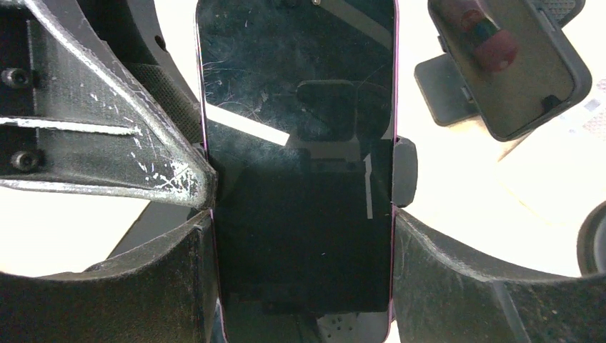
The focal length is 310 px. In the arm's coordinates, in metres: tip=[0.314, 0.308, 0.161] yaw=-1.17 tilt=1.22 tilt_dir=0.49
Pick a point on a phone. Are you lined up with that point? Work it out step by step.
Phone: at (522, 68)
Spot straight below the gripper: (305, 208)
Error right in the image ≈ 0.135 m
Error up in the image ≈ 0.100 m
Image right, in the arm's axes = (cos(yaw), sin(yaw)) = (cos(-1.17), sin(-1.17)) = (0.390, -0.921)
Image up, in the arm's axes = (-sin(yaw), cos(yaw)) = (0.921, 0.390)
Move = error right · image right + error up · image up = 0.135 · (0.390, -0.921) + 0.100 · (0.921, 0.390) = (0.145, -0.085) m
Target = tip + move = (0.314, 0.308) + (0.145, -0.085) = (0.459, 0.223) m
Length of the move = √(0.145² + (-0.085)²) = 0.168 m
Lined up (within 0.02 m)? 0.168 ≥ 0.02, so no
